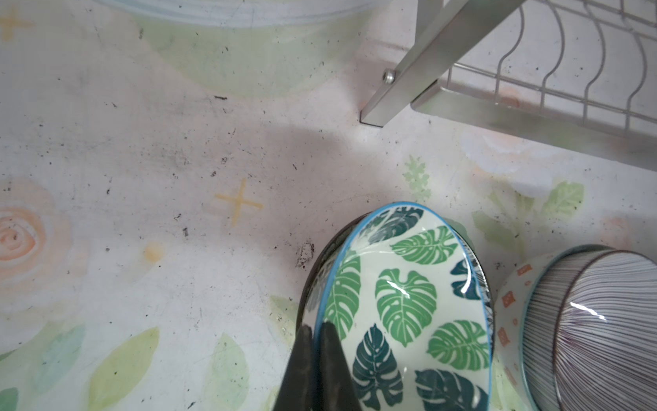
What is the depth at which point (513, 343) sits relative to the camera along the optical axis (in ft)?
0.575

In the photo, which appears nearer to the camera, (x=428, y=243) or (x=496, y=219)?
(x=428, y=243)

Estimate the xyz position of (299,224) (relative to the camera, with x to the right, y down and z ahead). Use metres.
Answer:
(-0.022, 0.013, 0.196)

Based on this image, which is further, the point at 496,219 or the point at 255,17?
the point at 496,219

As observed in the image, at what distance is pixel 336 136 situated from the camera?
0.674ft

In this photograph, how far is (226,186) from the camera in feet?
0.612

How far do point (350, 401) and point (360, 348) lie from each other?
99mm

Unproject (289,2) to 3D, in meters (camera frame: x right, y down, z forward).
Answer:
(-0.031, -0.152, 0.203)

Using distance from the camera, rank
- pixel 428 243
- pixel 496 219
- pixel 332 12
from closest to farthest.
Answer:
pixel 428 243
pixel 332 12
pixel 496 219

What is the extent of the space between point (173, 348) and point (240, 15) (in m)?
0.228

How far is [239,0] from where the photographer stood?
195 mm

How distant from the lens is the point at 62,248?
0.163 m

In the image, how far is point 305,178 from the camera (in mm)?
199

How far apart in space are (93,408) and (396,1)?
353 mm

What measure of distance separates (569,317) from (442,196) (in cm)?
12.7

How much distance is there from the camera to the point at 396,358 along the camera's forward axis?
16.0 centimetres

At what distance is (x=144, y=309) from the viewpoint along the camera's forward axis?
0.172 m

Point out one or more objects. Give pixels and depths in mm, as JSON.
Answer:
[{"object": "orange-squared bowl", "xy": [511, 310], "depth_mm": 182}]
